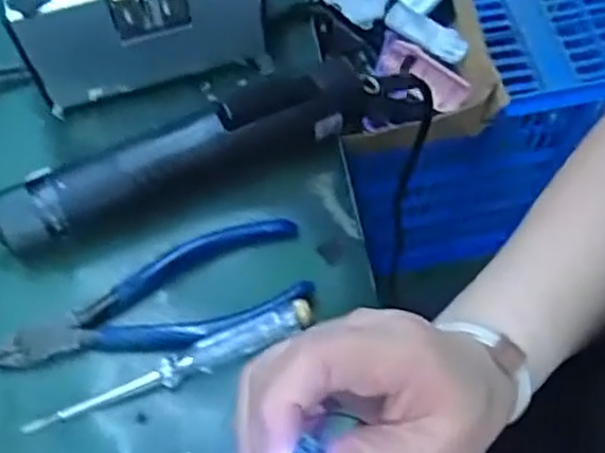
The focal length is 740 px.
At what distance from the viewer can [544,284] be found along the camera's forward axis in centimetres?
36.5

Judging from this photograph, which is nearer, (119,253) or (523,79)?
(119,253)

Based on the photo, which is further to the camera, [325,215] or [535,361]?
[325,215]

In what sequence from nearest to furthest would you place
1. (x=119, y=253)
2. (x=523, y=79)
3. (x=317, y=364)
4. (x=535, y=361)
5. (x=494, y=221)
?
(x=317, y=364), (x=535, y=361), (x=119, y=253), (x=523, y=79), (x=494, y=221)

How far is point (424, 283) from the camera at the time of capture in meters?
1.238

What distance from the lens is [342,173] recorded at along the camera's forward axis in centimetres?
41.4

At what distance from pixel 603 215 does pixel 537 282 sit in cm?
5.5

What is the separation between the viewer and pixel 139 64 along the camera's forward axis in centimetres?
40.9

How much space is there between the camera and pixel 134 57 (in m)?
0.405

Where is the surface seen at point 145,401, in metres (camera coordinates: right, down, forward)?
(-0.074, 0.082, 0.352)

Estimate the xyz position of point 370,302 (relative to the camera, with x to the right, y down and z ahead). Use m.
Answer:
(0.035, 0.039, 0.382)

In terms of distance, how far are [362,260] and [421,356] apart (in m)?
0.119

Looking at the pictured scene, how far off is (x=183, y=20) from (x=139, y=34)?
0.95 inches

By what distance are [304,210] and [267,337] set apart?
80 mm

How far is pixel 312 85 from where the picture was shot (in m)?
0.393

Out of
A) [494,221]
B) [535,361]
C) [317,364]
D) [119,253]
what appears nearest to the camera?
[317,364]

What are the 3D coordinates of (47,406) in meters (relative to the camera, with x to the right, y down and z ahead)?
(-0.118, 0.083, 0.348)

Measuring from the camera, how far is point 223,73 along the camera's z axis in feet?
1.417

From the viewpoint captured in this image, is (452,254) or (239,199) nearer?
(239,199)

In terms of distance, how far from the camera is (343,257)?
0.390 meters

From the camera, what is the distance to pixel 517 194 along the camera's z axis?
1.024 meters

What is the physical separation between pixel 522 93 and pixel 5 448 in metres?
0.686

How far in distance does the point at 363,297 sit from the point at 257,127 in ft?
0.337
